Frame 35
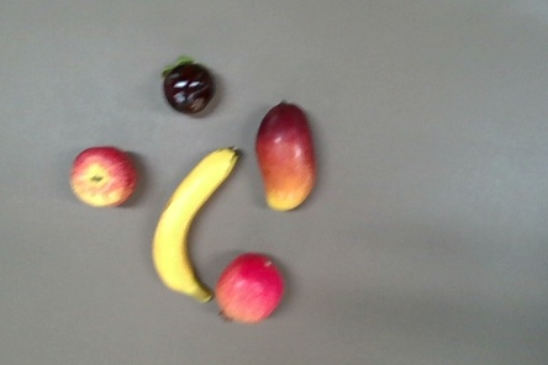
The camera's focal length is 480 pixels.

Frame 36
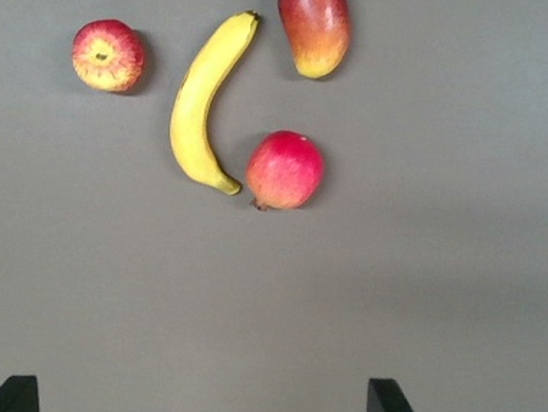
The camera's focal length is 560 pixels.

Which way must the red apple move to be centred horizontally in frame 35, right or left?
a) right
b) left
a

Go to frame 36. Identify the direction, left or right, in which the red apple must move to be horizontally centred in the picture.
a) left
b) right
b

